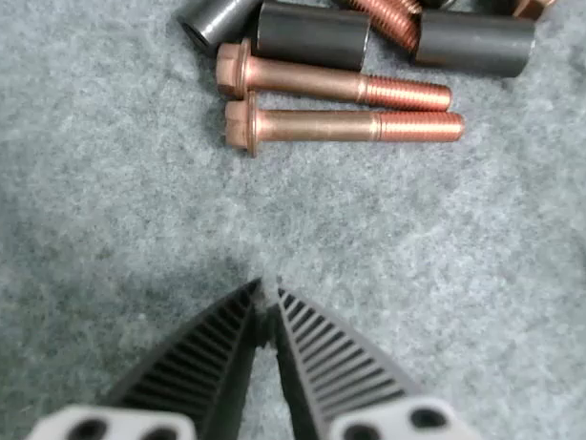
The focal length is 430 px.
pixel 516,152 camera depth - 13.6 centimetres.
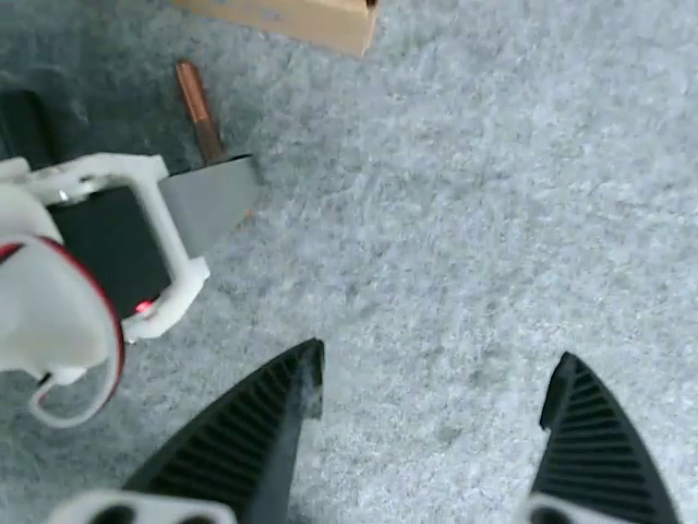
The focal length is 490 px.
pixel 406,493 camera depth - 24.6 centimetres.
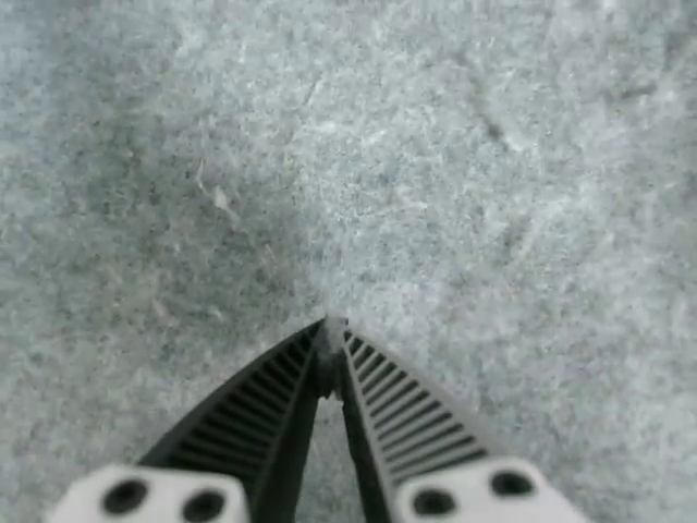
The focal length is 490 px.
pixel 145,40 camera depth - 16.3 centimetres.
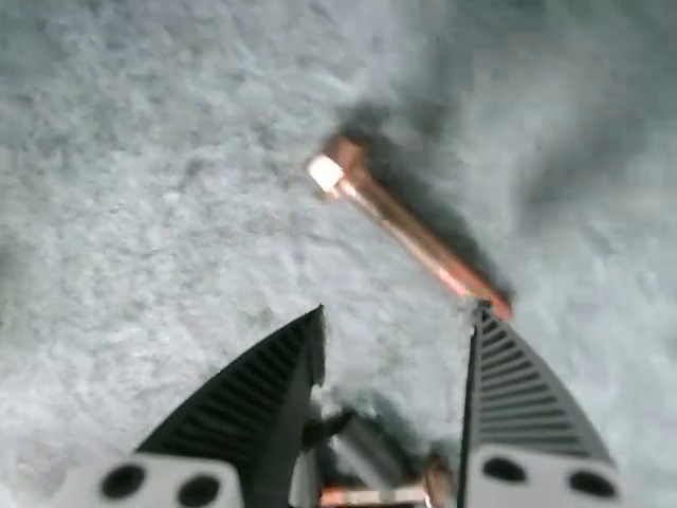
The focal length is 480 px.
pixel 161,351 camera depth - 19.4 centimetres.
